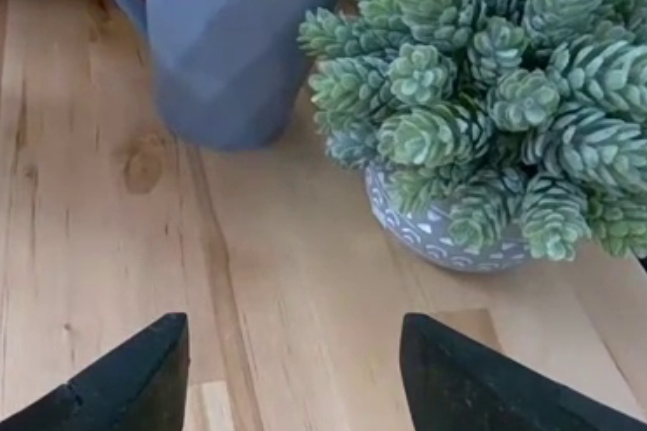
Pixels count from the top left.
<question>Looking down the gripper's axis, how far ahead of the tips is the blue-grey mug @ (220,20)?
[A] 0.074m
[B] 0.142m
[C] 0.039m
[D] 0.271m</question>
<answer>[B] 0.142m</answer>
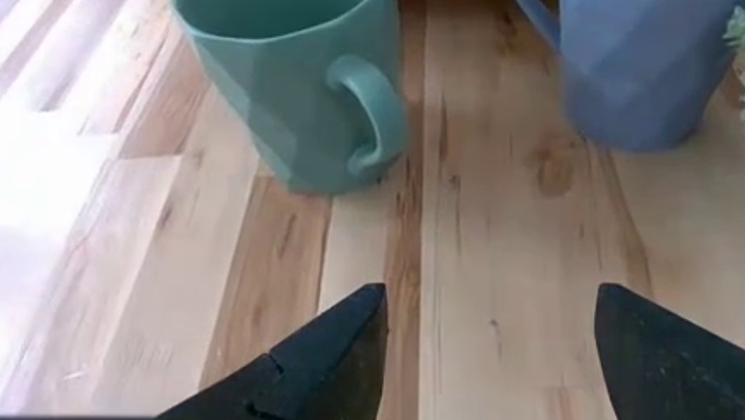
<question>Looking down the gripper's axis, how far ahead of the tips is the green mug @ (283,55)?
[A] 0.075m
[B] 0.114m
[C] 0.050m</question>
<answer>[B] 0.114m</answer>
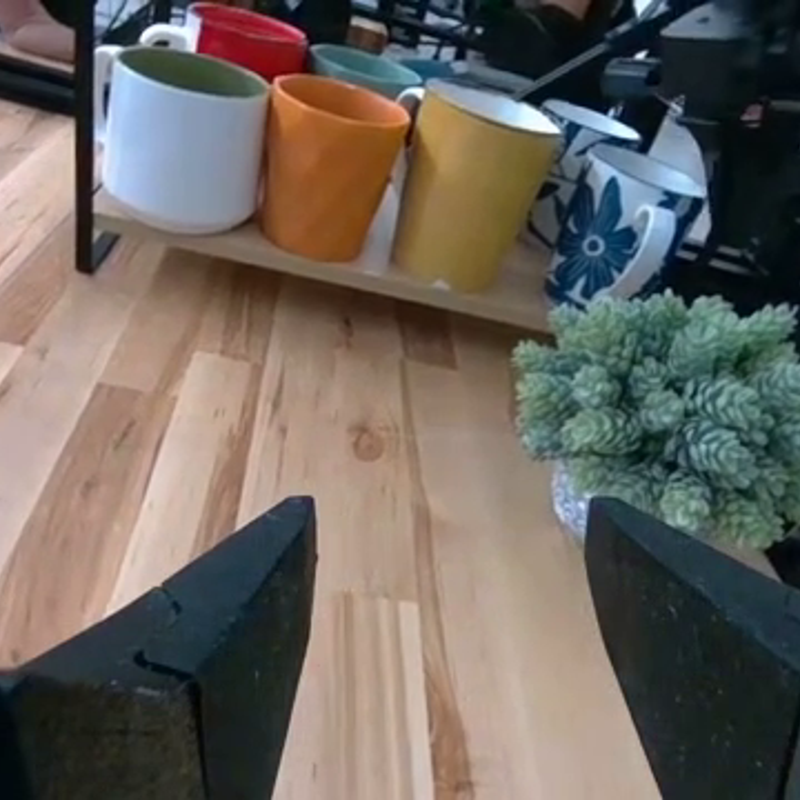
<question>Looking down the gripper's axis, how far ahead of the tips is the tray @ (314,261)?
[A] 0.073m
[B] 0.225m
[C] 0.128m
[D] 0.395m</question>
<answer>[D] 0.395m</answer>
